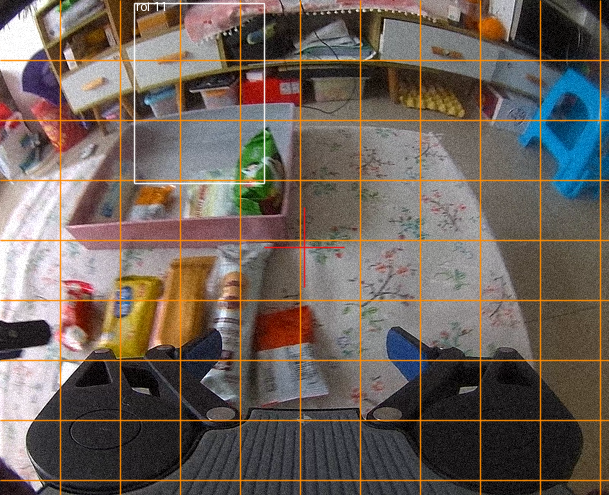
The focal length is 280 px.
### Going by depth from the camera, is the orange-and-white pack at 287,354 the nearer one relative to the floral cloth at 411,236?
yes

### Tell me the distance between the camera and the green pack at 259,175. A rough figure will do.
about 23 cm

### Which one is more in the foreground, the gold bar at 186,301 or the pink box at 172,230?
the gold bar

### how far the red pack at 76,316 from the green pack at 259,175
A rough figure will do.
about 21 cm

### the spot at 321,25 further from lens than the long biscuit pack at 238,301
yes

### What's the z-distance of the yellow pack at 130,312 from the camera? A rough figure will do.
about 20 cm

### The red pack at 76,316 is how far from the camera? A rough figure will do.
about 19 cm

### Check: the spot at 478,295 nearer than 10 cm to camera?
no

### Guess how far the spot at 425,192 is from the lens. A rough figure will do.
about 28 cm

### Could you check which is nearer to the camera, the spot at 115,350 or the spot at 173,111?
the spot at 115,350

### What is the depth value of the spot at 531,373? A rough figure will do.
about 6 cm

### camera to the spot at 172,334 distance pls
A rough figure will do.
about 18 cm

